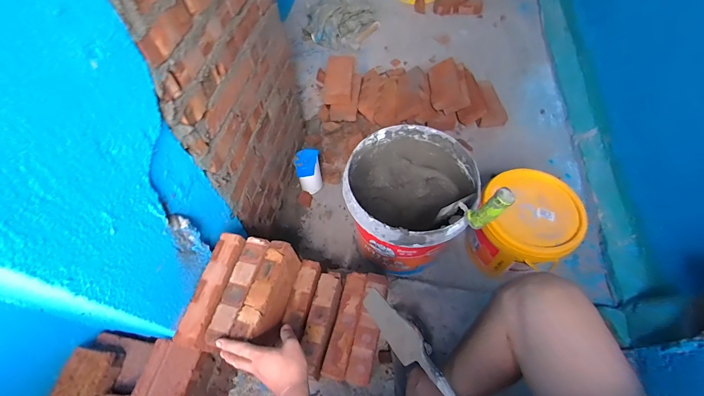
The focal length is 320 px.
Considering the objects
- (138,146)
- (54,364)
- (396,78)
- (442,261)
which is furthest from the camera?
(396,78)

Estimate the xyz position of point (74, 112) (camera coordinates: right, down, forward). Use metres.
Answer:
(-0.309, -0.095, 0.357)

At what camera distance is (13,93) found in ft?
0.974

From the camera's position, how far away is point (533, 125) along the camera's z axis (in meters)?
1.297

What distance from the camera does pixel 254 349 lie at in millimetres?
534

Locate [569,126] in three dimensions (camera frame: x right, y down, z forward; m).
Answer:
(0.833, -0.274, 1.228)

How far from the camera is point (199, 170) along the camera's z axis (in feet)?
2.029

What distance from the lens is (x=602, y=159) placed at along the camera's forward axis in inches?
43.01

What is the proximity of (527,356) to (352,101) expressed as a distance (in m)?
1.020

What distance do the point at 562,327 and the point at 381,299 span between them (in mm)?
247

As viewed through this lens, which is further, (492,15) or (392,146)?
(492,15)

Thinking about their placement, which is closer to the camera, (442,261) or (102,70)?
(102,70)

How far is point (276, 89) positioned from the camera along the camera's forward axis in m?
0.893

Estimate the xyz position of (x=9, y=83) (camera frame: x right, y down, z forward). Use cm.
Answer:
(-31.4, -10.5, 29.4)

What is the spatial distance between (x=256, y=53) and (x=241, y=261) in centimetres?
48.1

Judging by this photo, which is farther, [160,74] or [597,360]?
[160,74]

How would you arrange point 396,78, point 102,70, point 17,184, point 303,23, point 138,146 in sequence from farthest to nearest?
point 303,23, point 396,78, point 138,146, point 102,70, point 17,184

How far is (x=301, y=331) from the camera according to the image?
2.204ft

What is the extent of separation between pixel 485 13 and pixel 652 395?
5.484ft

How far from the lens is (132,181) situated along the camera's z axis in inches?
17.61

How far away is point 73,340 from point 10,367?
107 mm

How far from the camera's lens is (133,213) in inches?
17.95

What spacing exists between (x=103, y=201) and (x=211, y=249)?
0.282 m
